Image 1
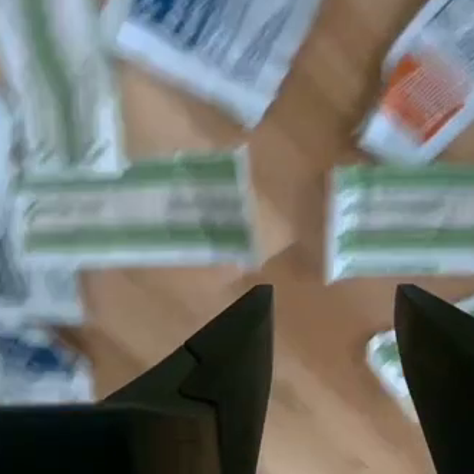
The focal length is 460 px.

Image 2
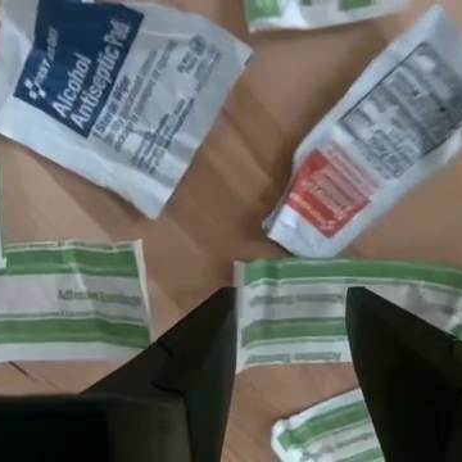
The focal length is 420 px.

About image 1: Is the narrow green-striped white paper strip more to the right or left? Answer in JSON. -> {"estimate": "left"}
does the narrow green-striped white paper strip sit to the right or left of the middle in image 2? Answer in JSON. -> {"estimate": "right"}
